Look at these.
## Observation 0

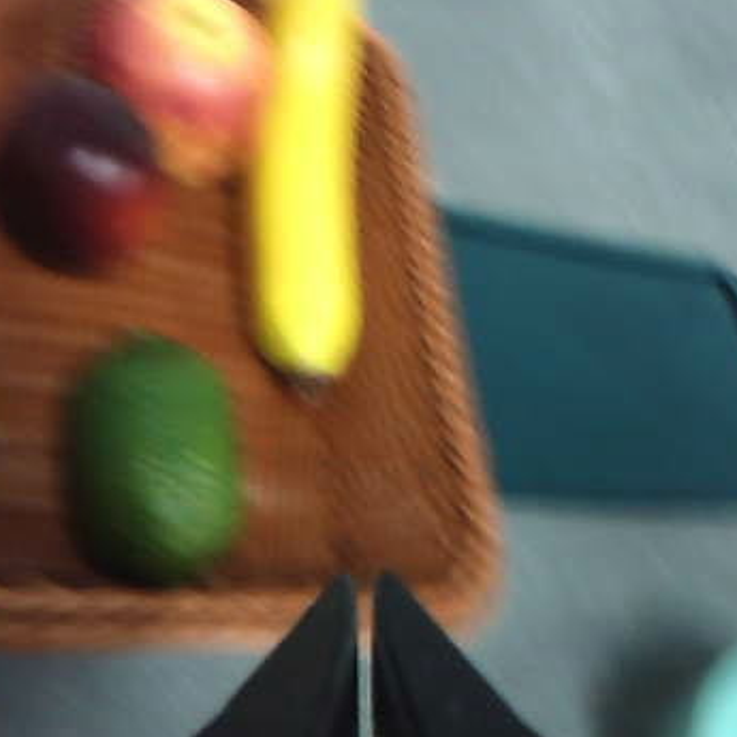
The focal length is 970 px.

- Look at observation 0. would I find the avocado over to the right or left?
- Left
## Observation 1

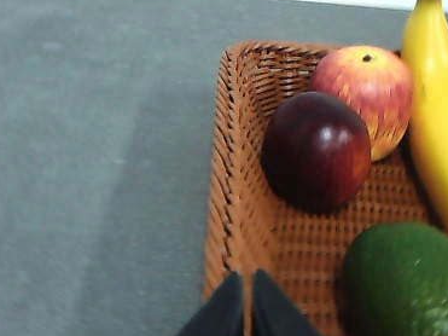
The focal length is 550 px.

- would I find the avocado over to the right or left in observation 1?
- Right
